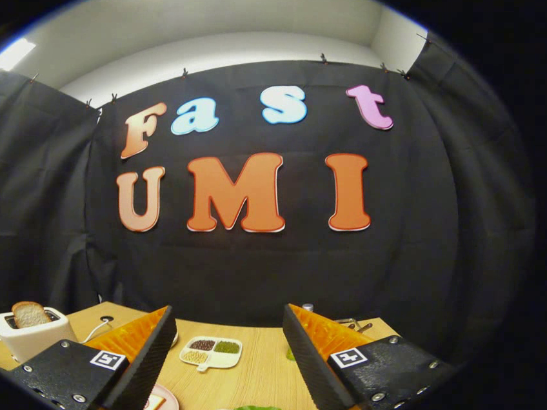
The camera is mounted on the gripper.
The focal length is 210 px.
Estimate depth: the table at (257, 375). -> 33.1 centimeters
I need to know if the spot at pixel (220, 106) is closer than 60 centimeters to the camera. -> nope
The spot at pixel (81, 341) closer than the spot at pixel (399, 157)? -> yep
